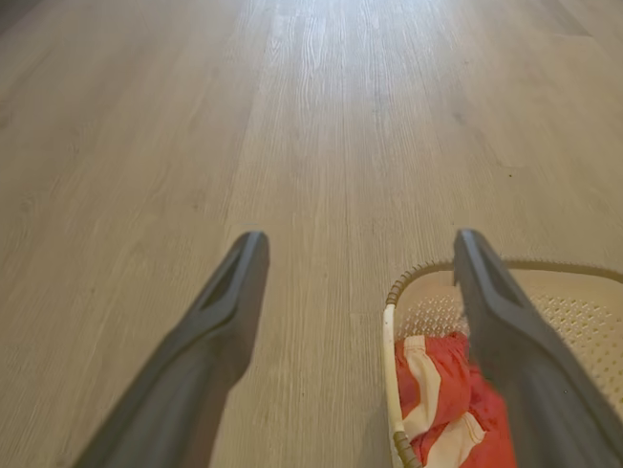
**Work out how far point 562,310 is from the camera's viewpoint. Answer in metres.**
That's 0.516 m.

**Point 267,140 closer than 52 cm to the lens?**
No.

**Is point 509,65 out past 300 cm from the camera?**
No.

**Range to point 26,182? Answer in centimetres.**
I'd estimate 82.2 cm.

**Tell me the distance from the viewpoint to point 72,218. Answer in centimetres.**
I'd estimate 76.5 cm.

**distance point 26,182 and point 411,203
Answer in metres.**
About 0.636 m apart.

